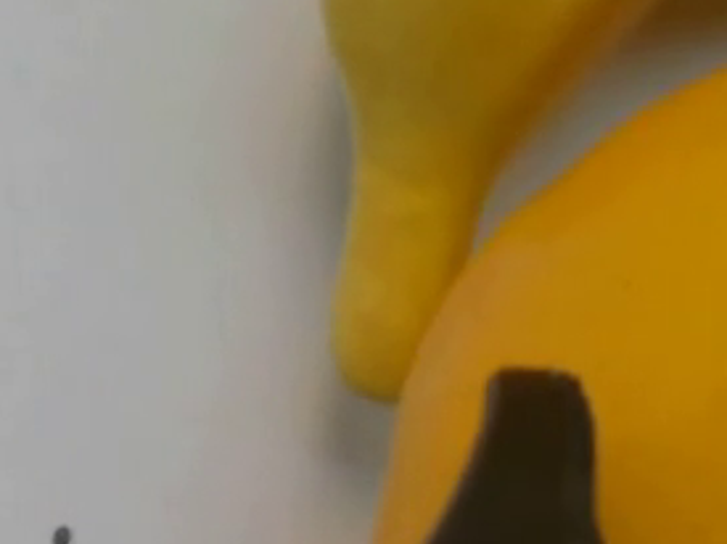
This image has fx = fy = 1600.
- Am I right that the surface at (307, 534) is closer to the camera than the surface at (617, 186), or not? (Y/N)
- N.
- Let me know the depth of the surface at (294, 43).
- ~0.198 meters.
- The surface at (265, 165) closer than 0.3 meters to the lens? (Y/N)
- Y.
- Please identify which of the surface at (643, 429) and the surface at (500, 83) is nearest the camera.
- The surface at (643, 429).
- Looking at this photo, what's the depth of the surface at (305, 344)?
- ~0.200 meters.
